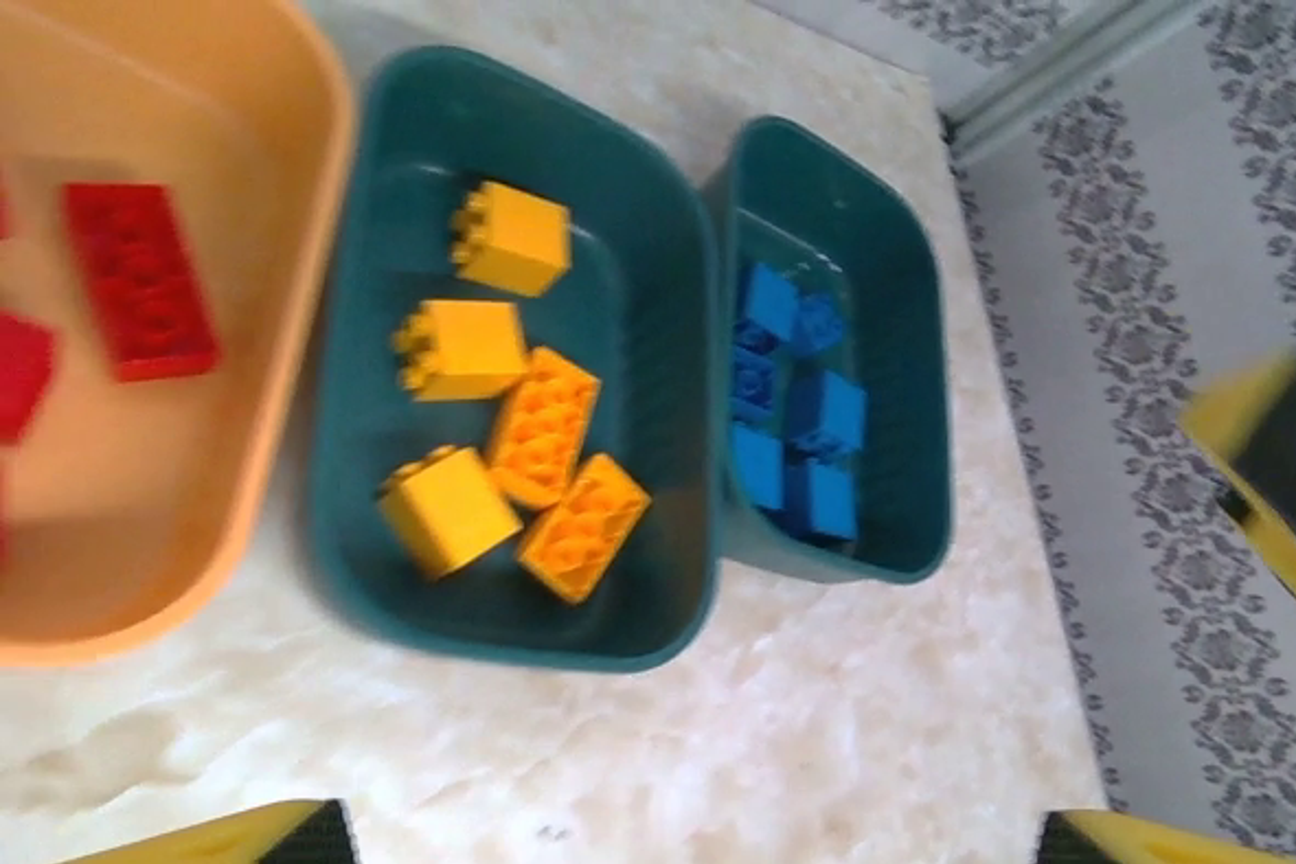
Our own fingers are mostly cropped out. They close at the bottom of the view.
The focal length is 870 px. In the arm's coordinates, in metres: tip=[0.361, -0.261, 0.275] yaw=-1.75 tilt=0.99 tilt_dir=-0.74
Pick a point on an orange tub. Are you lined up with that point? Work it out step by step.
Orange tub: pixel (132, 505)
Going straight down, the gripper lands at: (205, 830)
Offset right in the image ≈ -0.041 m
Offset up in the image ≈ 0.104 m
Image right, in the arm's axes = (cos(yaw), sin(yaw)) = (cos(-1.75), sin(-1.75)) = (-0.178, -0.984)
Image up, in the arm's axes = (-sin(yaw), cos(yaw)) = (0.984, -0.178)
Move = offset right × image right + offset up × image up = -0.041 × (-0.178, -0.984) + 0.104 × (0.984, -0.178) = (0.110, 0.022) m
Target = tip + move = (0.361, -0.261) + (0.110, 0.022) = (0.471, -0.239) m
Distance to move = √(0.110² + 0.022²) = 0.112 m
Lined up (within 0.02 m)? 0.112 ≥ 0.02, so no
